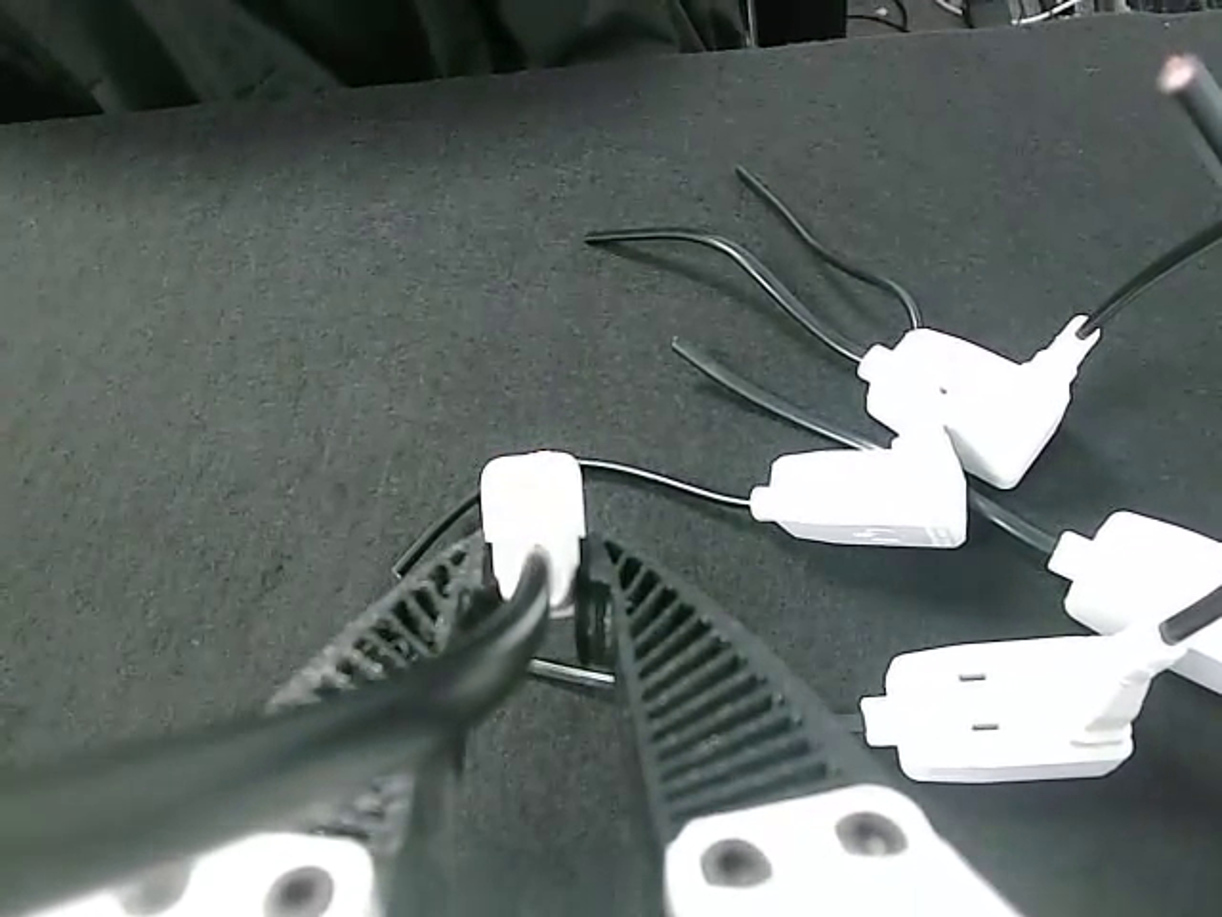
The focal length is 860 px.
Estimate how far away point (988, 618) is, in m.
0.230
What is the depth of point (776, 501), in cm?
25.2
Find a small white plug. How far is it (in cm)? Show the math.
Location: (902, 495)
Edges: (762, 486), (965, 486)
Apparent size = 965 - 762 = 203 px
Physical size ≈ 5.5 cm
Depth = focal length × physical size / apparent size = 860 × 5.5 / 203 = 23.3 cm
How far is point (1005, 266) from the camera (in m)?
0.285
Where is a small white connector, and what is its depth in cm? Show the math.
Location: (1003, 711)
Edges: (865, 728), (1144, 698)
Apparent size = √((1144 - 865)² + (728 - 698)²) = 281 px
Physical size ≈ 6.2 cm
Depth = focal length × physical size / apparent size = 860 × 6.2 / 281 = 19.0 cm
